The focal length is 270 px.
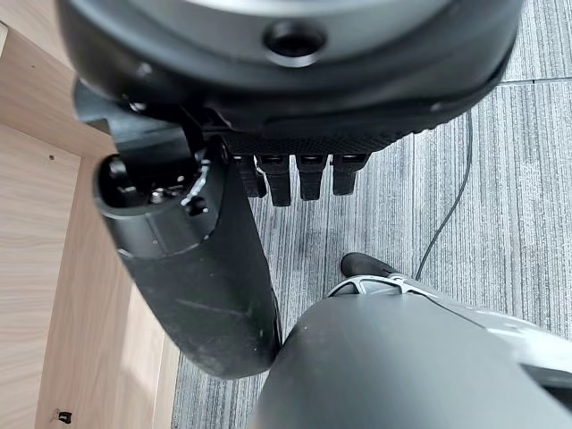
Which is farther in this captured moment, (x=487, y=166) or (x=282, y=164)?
(x=487, y=166)

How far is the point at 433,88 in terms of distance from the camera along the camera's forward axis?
2.00 inches

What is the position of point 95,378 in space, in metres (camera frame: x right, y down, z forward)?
(-0.305, 0.249, 0.433)

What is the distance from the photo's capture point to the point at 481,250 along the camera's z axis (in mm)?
452

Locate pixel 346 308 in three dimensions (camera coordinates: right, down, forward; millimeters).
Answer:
(25, 35, 109)

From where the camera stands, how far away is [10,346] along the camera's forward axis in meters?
0.399

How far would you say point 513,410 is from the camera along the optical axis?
0.054 m

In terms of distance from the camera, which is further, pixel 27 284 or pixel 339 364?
pixel 27 284

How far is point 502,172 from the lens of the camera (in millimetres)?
462

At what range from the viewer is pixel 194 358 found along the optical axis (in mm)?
83

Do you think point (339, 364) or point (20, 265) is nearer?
point (339, 364)

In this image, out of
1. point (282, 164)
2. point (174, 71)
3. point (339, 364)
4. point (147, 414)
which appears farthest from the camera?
point (147, 414)

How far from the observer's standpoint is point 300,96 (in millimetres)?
49

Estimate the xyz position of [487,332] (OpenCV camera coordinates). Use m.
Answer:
(0.068, 0.036, 0.090)

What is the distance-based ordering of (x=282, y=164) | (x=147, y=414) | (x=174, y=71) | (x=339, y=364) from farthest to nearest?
1. (x=147, y=414)
2. (x=282, y=164)
3. (x=339, y=364)
4. (x=174, y=71)

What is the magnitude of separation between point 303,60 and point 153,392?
0.510m

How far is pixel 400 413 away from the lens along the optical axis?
53 millimetres

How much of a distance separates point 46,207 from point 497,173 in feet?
2.527

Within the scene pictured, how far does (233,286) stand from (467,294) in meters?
0.503

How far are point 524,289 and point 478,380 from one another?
19.73 inches

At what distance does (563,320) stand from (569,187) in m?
0.214

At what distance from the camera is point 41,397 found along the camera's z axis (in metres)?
0.454

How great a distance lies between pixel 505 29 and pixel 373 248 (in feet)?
1.516
